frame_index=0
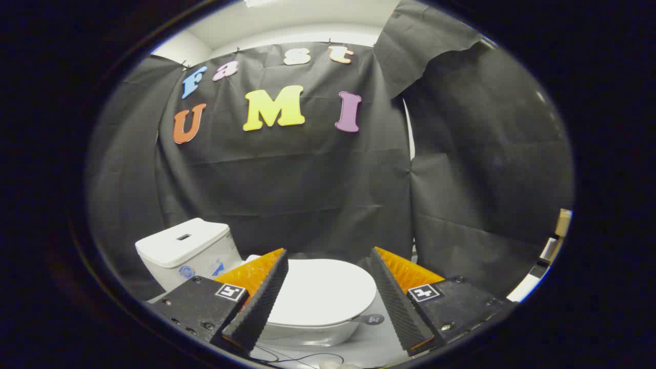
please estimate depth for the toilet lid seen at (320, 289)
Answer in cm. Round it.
45
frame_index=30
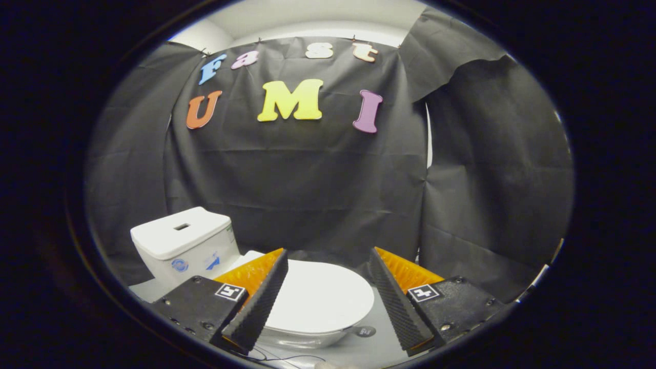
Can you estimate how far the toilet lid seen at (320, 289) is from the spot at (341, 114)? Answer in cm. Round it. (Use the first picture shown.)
105
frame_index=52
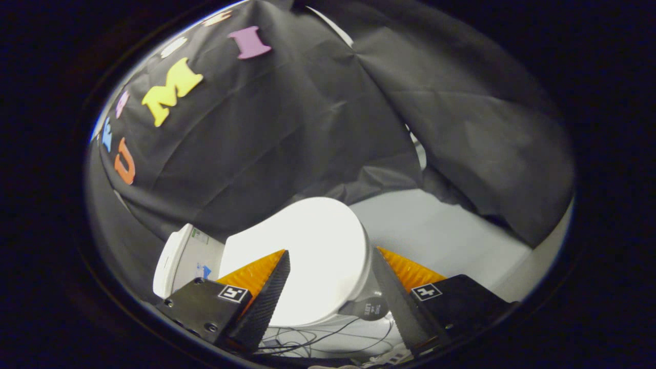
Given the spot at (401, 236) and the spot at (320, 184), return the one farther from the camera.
spot at (320, 184)
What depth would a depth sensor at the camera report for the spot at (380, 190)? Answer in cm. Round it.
104
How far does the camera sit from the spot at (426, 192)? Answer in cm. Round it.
83
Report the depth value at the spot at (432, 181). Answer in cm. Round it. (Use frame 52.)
78
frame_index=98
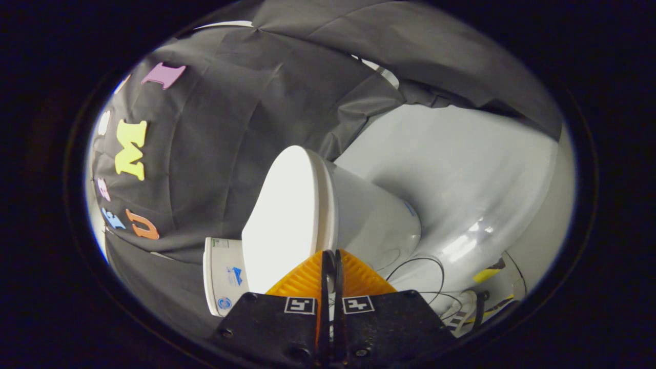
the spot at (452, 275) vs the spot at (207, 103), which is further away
spot at (207, 103)
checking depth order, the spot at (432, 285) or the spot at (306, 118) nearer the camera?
spot at (432, 285)
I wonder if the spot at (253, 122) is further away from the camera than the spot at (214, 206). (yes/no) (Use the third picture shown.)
No
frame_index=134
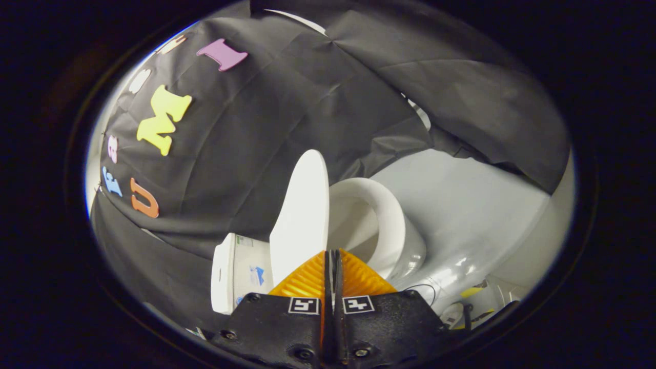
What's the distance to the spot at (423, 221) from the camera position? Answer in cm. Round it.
68
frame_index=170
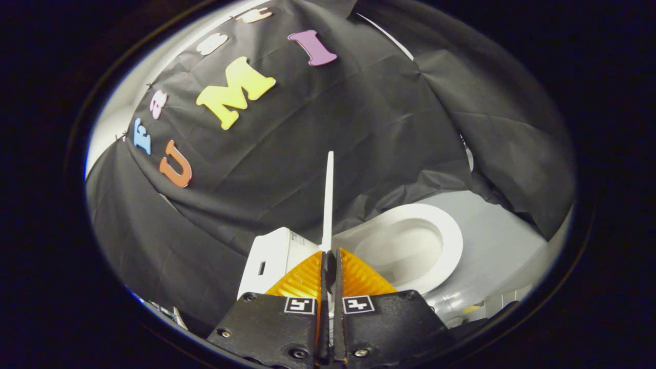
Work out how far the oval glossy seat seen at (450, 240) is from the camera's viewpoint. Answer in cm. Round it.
34
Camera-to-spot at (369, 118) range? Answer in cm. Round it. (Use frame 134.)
87
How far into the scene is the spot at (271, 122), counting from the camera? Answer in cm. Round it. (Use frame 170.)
77
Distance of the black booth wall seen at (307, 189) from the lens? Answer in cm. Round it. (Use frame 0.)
105
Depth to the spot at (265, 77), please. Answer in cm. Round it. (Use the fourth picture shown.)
61
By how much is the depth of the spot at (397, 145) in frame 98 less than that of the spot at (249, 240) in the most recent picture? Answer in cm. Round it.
47
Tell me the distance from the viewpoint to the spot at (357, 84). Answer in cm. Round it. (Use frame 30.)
85
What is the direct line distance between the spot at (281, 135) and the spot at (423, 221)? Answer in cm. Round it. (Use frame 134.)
91
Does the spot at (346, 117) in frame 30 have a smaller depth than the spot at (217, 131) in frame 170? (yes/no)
No
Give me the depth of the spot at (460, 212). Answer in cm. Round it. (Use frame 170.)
78
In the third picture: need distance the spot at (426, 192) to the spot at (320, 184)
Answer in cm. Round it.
68
